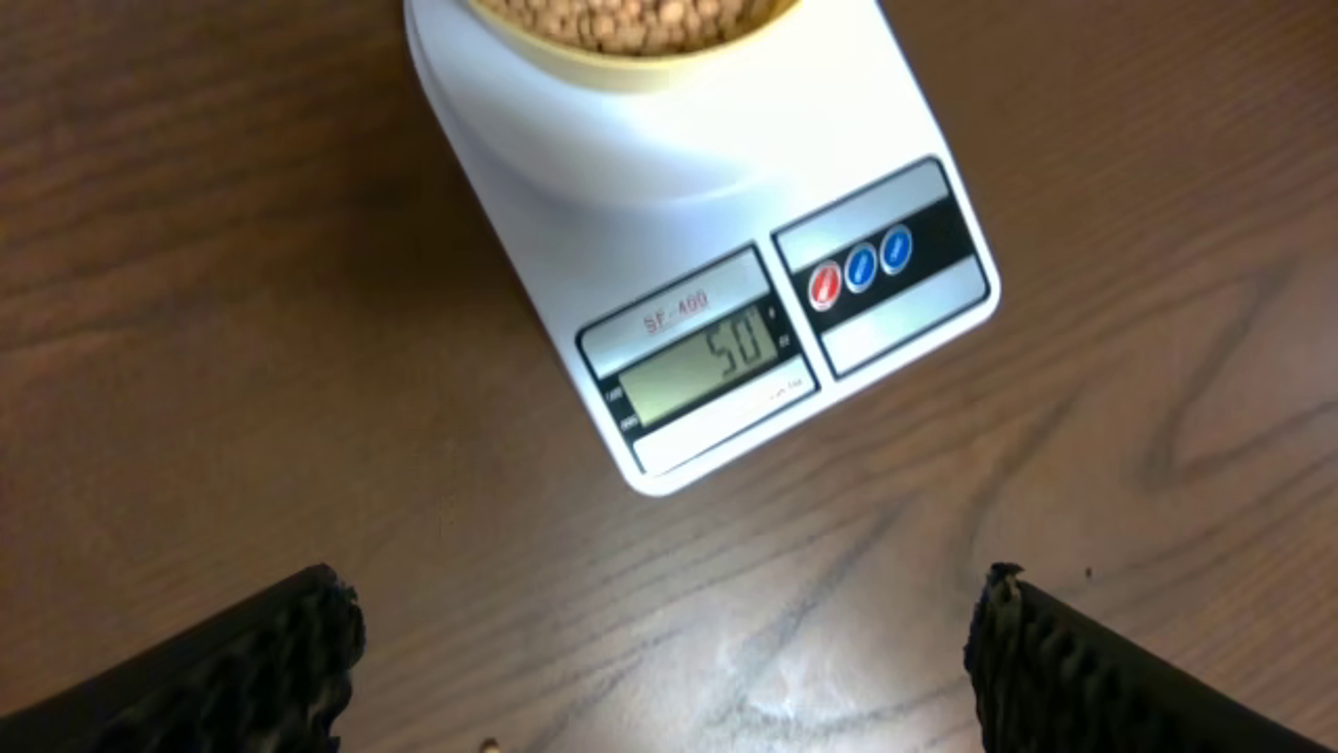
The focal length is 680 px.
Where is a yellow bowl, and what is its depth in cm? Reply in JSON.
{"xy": [601, 72], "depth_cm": 17.1}
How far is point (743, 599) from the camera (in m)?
0.243
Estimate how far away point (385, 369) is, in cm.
22.9
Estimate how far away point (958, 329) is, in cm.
24.3
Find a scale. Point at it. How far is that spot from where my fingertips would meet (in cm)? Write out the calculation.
Where the fingertips would meet: pixel (668, 617), depth ≈ 9.5 cm
Scale: pixel (732, 216), depth ≈ 22.3 cm
Forward = object depth − fingertip depth = 22.3 − 9.5 = 12.8 cm
Right of the fingertips ≈ 2.0 cm
Down from the fingertips ≈ -8.6 cm
Straight-line distance = √(forward² + right² + down²) = √(12.8² + 2.0² + (-8.6)²) = 15.5 cm
